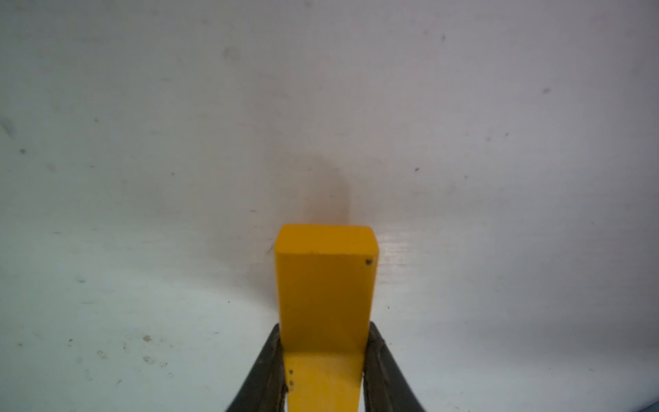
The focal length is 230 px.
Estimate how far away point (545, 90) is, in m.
0.069
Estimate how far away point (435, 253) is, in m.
0.092
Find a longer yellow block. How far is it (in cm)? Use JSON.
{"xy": [326, 258], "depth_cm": 6.5}
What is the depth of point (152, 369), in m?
0.120
